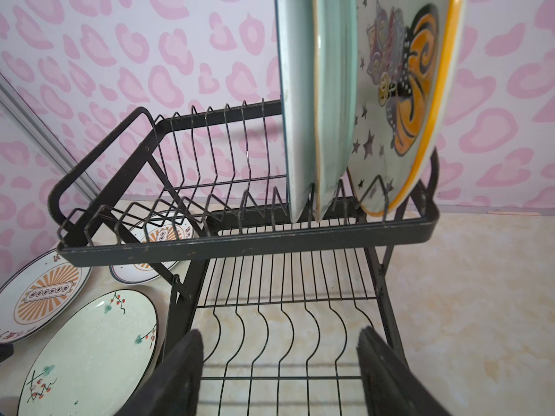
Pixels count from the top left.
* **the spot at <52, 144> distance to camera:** 0.603 m
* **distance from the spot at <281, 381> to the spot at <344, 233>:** 0.254 m
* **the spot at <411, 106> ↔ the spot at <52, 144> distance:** 0.817 m
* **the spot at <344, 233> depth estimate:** 0.141 m
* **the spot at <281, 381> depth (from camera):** 0.299 m
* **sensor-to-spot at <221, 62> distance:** 0.392 m
